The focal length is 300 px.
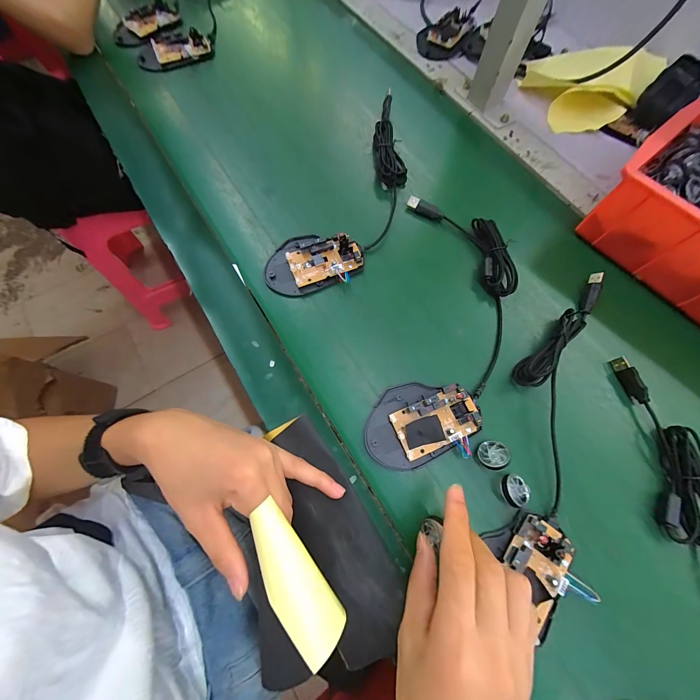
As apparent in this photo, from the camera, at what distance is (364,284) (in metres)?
0.340

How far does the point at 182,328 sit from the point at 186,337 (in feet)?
0.130

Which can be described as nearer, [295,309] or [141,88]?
[295,309]

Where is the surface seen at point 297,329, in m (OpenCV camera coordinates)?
(-0.055, -0.021, 0.320)

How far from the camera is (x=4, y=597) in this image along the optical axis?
187mm

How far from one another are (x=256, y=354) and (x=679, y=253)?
1.427 ft

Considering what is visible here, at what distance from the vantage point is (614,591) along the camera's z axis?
0.251 metres

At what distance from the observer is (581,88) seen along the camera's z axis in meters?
0.405

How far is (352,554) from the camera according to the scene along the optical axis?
9.72 inches

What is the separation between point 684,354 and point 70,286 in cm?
176.2

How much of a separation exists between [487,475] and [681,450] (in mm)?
171

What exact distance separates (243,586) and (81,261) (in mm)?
1553

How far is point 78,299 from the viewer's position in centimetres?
119.1

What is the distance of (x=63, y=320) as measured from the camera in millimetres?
1160

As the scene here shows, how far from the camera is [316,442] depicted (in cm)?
27.3

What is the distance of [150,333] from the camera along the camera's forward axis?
1.124 meters

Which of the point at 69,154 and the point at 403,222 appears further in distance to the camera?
the point at 69,154

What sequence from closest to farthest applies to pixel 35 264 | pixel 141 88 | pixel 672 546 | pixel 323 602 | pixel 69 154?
pixel 323 602
pixel 672 546
pixel 141 88
pixel 69 154
pixel 35 264

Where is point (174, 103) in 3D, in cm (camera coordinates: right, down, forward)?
(-31.4, -44.1, 53.9)

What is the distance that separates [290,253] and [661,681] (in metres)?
0.477

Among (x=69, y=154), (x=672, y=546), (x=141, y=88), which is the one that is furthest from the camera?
(x=69, y=154)

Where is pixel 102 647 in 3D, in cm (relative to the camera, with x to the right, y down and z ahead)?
(-18.6, 22.3, 22.6)

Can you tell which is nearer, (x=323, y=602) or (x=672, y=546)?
(x=323, y=602)
